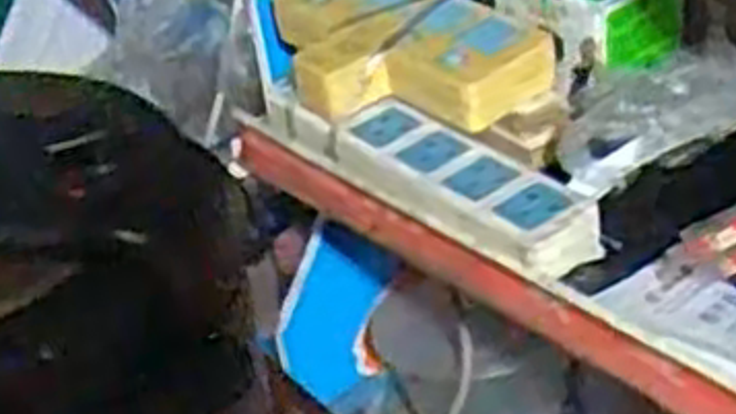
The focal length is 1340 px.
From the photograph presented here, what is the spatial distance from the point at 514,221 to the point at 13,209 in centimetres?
26.5

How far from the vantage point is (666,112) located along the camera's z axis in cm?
78.5

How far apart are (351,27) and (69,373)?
1.113 feet

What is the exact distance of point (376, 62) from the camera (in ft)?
2.590

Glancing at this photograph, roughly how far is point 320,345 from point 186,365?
51.5cm

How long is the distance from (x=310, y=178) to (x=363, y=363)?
1.117ft

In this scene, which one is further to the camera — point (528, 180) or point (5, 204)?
point (528, 180)

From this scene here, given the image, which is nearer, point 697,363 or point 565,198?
point 697,363

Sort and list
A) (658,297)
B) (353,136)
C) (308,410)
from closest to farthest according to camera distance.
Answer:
(658,297) < (353,136) < (308,410)

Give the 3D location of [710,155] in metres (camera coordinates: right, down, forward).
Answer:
(0.195, -0.029, 0.754)

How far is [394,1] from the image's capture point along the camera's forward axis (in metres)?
0.847

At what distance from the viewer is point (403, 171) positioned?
755 millimetres

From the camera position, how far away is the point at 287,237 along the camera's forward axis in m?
1.053

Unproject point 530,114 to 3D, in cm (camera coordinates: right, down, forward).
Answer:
(9.6, -5.5, 78.7)

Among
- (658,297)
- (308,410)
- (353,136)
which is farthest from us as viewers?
(308,410)

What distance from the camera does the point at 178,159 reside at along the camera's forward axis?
24.13 inches

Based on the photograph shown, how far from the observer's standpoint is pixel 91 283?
56.7cm

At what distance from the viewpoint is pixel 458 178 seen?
74.8 cm

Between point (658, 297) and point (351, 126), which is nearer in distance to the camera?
point (658, 297)

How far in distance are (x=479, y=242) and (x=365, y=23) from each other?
0.575ft

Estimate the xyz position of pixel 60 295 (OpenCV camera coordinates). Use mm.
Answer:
(-126, 36, 562)

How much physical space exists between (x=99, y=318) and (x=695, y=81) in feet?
1.347

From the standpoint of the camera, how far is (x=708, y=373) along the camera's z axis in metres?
0.625
